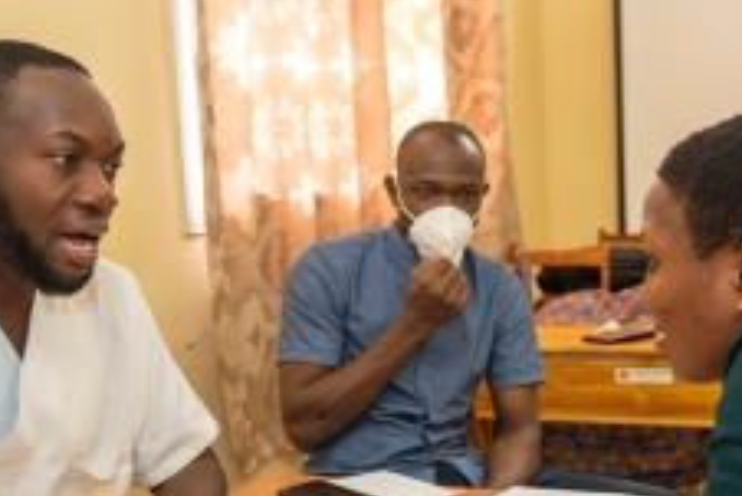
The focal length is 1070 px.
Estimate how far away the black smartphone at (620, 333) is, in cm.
289.5
